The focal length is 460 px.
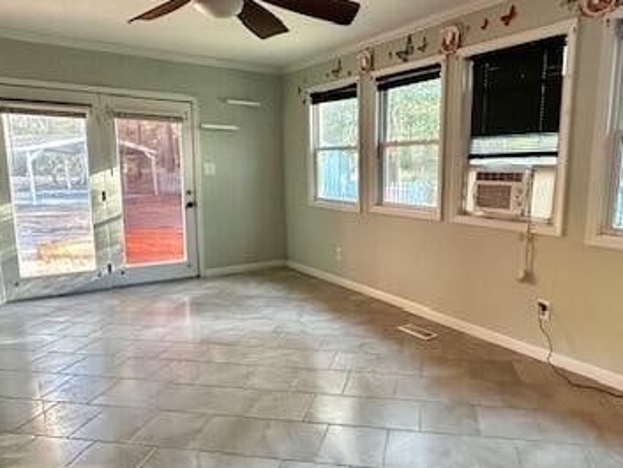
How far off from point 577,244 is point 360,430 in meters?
1.75

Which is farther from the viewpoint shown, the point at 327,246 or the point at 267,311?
the point at 327,246

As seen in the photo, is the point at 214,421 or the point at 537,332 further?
the point at 537,332

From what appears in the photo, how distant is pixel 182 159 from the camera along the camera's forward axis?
5370 mm

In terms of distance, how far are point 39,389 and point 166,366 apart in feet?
2.23

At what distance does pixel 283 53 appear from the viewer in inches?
198

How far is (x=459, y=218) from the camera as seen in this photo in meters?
3.51

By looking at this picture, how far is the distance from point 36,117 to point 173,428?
11.8ft

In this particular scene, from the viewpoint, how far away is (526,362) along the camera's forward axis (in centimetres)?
294

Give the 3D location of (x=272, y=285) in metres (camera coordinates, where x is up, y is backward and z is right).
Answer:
(-0.57, -5.22, -0.39)

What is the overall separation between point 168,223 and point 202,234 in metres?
0.38

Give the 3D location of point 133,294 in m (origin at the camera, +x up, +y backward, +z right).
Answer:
(-0.62, -4.99, -1.77)

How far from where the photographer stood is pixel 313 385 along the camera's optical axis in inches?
109

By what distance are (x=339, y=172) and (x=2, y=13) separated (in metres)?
3.11

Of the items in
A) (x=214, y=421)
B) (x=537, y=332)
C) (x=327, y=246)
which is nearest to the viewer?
(x=214, y=421)

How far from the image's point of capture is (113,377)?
3.02 meters

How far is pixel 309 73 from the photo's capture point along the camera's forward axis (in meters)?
5.23

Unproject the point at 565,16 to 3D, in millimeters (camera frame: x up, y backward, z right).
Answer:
(1332, -2649, 1570)

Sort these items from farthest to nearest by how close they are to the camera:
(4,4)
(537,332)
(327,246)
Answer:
(327,246) → (4,4) → (537,332)

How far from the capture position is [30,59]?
4598mm

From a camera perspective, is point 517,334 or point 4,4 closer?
point 517,334

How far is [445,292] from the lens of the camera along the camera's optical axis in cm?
372

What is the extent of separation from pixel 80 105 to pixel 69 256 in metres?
1.50
